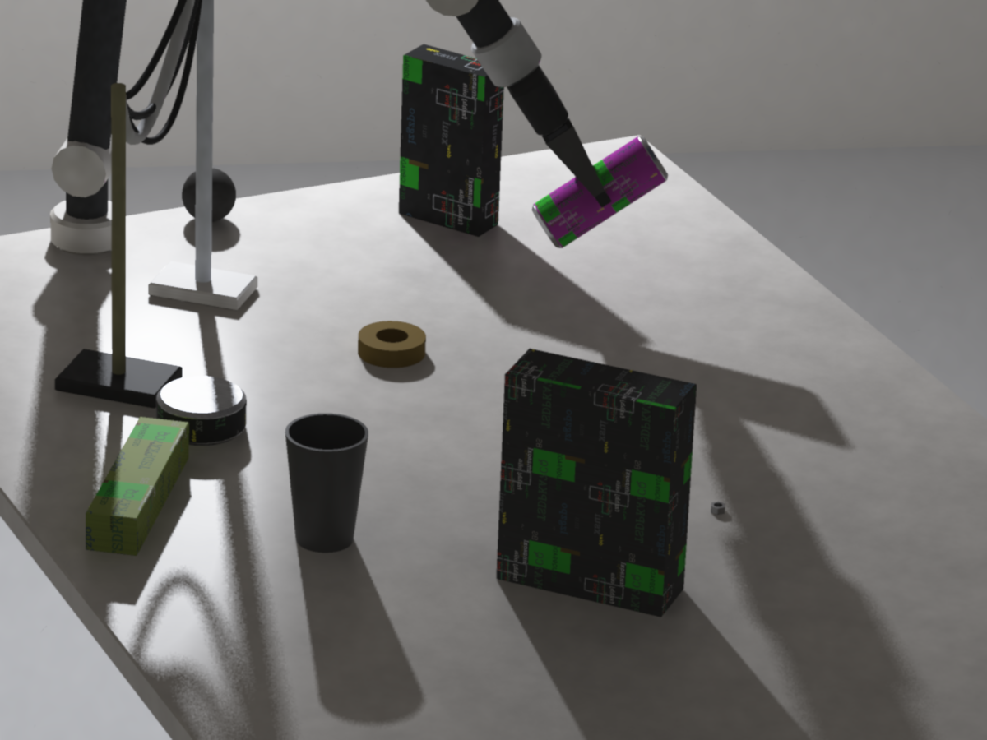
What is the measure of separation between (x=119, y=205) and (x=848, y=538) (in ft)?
2.485

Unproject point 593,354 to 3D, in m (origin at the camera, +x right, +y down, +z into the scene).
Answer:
(0.099, -0.015, 4.389)

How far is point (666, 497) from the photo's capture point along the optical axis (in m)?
3.869

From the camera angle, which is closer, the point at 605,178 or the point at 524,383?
the point at 524,383

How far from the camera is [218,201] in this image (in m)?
4.605

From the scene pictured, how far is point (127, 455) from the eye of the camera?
4.078 metres

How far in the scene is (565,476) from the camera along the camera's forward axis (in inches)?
153.59

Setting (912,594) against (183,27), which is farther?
(183,27)

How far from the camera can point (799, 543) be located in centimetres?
405.4

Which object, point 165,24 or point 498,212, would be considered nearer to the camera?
point 498,212

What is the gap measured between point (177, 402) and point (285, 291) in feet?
1.110

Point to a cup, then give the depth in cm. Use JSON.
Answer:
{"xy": [326, 478], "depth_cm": 396.3}

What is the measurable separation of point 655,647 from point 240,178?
10.665ft

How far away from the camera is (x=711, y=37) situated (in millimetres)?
7103

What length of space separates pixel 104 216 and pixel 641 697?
1.021 meters

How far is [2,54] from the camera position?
6937 mm

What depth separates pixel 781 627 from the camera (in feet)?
12.842

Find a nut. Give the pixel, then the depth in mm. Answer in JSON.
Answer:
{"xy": [717, 507], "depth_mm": 4097}

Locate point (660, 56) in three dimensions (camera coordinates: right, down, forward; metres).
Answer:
(0.268, -0.502, 7.105)
